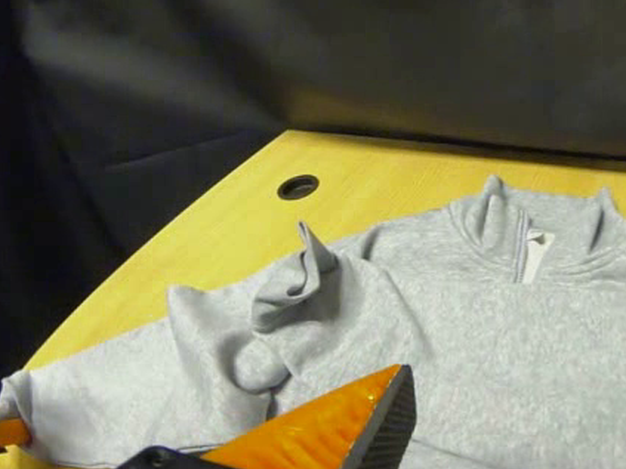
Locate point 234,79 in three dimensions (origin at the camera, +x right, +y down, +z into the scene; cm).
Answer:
(-12.0, -22.4, 61.3)

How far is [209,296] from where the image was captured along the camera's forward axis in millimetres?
461

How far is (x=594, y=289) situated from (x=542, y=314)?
46 mm

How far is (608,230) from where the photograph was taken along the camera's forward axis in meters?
0.35

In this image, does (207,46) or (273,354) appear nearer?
(273,354)

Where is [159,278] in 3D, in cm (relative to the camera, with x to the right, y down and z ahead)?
(-18.3, 6.0, 52.8)

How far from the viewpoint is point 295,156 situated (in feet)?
2.15

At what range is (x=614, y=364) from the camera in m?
0.25

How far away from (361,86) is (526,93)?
19.6 cm

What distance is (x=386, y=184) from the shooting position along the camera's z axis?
54.2 centimetres

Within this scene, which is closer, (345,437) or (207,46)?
(345,437)

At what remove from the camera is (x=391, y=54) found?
495 millimetres

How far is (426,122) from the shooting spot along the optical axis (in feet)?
1.77

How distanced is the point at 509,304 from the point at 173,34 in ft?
1.75

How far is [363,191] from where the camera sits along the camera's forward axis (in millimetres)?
545

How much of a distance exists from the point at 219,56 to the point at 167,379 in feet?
1.42

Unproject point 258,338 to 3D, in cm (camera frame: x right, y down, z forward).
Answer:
(-5.1, 9.4, 38.6)

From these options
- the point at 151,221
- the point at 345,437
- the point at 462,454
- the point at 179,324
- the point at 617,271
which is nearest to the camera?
the point at 345,437

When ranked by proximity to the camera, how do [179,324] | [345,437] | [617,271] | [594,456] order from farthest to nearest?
[179,324] > [617,271] > [594,456] > [345,437]

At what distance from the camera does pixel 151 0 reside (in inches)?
20.73

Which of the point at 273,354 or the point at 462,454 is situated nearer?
the point at 462,454

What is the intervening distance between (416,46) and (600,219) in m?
0.29

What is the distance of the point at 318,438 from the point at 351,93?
0.51 m
